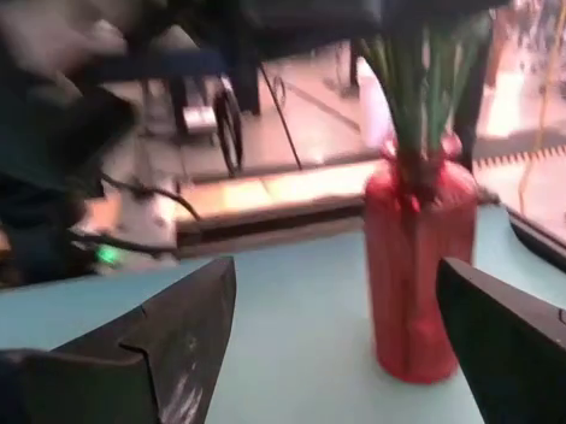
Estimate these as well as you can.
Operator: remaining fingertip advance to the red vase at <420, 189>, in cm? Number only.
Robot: 7.4
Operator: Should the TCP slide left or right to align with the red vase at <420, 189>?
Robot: right
